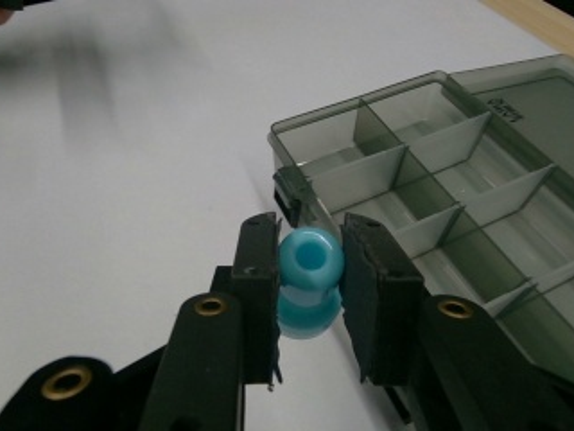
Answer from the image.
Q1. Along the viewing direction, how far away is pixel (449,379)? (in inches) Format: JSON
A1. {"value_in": 2.1}

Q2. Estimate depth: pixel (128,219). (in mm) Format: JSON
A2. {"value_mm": 252}

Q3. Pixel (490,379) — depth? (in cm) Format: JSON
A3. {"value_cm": 5.1}

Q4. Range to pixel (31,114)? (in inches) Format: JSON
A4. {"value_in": 12.5}

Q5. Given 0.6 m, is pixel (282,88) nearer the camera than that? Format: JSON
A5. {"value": true}

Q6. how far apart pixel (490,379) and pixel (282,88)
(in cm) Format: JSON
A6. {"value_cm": 30.6}

